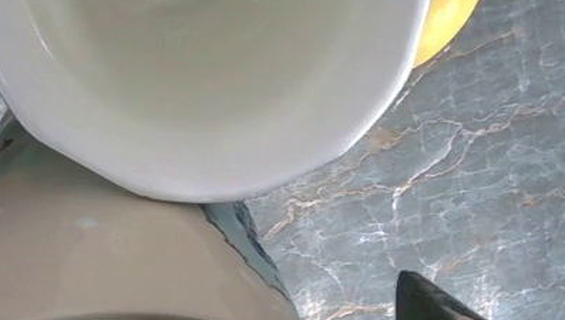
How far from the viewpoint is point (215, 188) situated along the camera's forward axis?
0.12m

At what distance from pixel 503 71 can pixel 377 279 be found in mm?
107

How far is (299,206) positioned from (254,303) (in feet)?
0.52

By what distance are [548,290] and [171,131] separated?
0.860 ft

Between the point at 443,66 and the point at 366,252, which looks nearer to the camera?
the point at 443,66

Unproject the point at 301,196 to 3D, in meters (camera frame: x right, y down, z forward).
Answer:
(0.007, 0.016, 0.261)

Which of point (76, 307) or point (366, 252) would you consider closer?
point (76, 307)

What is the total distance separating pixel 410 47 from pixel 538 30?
6.27 inches

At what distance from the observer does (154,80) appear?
0.13 metres

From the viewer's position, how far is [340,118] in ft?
0.42

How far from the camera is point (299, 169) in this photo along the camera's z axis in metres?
0.13

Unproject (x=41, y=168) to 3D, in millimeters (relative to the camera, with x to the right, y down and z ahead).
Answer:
(-51, 2, 128)

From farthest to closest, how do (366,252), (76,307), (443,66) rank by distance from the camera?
(366,252), (443,66), (76,307)

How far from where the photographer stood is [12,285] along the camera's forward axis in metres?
0.10

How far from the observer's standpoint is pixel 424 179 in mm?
273

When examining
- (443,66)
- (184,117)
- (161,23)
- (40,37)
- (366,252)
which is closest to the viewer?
(40,37)

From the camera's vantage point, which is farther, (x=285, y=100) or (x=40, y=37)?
(x=285, y=100)

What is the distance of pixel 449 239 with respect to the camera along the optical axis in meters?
0.29

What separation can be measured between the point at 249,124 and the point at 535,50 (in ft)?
0.57

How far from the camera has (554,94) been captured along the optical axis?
0.891 ft

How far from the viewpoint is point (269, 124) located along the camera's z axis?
13.4 cm

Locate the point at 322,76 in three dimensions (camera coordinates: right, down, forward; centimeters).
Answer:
(0.8, -1.8, 13.7)
